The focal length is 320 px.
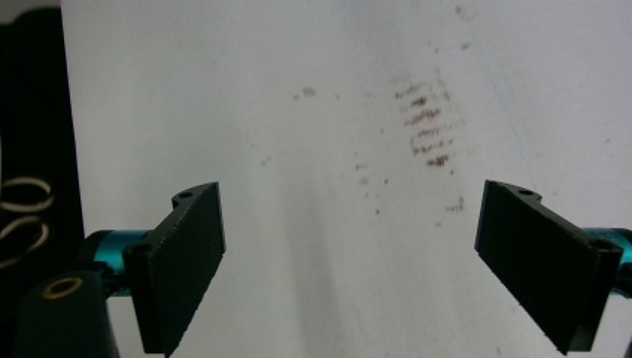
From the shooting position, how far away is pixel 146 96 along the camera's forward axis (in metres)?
0.225

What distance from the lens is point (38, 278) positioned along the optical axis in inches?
10.87

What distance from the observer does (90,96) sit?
0.223 metres

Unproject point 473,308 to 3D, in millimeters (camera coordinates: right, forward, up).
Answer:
(101, 205, -82)

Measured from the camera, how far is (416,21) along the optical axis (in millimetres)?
245

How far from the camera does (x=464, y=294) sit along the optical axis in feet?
0.677

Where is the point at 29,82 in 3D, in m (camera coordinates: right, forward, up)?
(-0.283, 0.319, 0.096)

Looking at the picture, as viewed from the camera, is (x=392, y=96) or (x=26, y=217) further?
(x=26, y=217)

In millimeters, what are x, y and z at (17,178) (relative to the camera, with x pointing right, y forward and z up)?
(-272, 294, 1)

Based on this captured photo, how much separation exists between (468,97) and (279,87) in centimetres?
13.7

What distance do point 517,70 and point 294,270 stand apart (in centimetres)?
21.8

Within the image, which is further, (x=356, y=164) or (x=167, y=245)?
(x=356, y=164)

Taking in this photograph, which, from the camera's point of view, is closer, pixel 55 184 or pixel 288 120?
pixel 288 120

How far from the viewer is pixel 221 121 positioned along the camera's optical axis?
0.732 ft

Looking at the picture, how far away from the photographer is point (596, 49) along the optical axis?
24.6 cm

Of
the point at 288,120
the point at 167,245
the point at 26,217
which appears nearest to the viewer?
the point at 167,245

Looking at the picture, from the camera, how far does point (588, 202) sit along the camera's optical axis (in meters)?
0.222

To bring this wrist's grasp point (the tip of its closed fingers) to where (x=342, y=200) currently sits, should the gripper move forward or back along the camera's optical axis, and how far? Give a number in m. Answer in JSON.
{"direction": "forward", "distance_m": 0.103}

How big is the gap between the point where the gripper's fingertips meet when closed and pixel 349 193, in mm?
105

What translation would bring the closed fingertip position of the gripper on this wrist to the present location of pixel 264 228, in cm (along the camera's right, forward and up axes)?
(-4.1, 9.7, -2.4)

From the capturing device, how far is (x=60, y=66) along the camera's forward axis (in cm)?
33.1

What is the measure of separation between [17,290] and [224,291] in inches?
8.10

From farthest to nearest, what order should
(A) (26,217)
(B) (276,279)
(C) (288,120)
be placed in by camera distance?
(A) (26,217)
(C) (288,120)
(B) (276,279)

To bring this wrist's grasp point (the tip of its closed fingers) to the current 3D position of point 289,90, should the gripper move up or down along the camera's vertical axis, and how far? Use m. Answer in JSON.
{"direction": "up", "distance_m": 0.072}

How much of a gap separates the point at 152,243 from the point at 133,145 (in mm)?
178

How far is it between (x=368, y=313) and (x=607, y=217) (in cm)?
17.8

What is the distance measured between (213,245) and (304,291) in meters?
0.120
